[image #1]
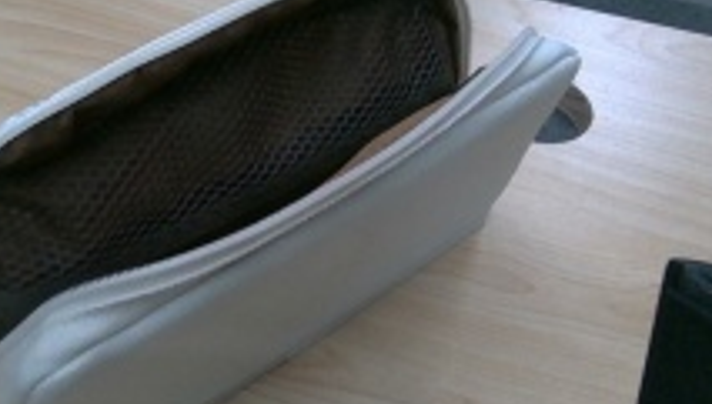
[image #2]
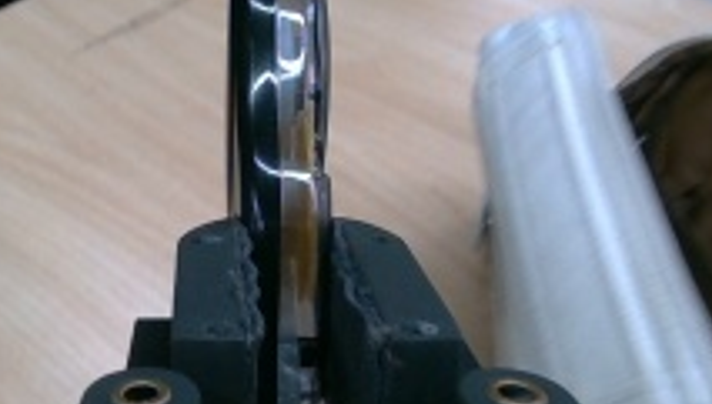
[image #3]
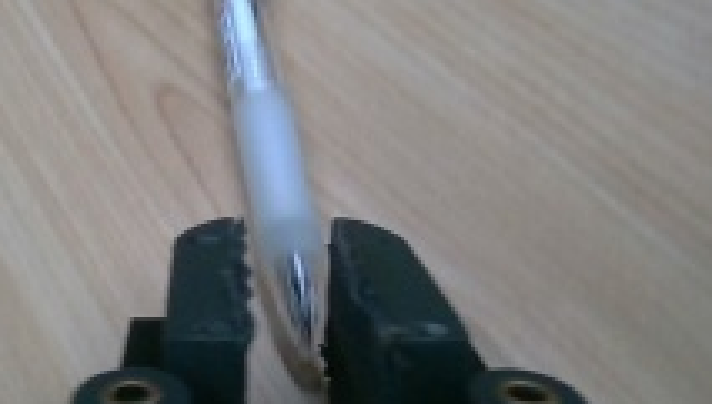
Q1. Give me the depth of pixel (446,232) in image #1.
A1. 11.1in.

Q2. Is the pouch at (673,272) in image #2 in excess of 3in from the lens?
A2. Yes.

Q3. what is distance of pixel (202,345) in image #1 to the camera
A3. 7.7in.

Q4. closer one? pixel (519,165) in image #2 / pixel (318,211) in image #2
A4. Pixel (318,211) in image #2.

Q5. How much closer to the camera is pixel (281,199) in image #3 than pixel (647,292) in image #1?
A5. 7.4in.

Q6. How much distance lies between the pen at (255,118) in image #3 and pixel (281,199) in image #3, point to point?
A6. 1.2in.

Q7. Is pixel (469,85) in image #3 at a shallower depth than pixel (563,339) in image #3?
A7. No.

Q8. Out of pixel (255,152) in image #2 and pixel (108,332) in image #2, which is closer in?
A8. Pixel (255,152) in image #2.

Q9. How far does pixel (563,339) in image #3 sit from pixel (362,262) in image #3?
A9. 2.0in.

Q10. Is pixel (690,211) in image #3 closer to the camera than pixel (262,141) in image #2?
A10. No.

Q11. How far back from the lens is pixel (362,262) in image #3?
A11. 3.5in.

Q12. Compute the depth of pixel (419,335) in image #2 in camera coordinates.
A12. 3.1in.

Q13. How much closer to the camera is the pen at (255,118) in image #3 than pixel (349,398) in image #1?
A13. 4.6in.

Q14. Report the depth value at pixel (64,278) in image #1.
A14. 7.6in.

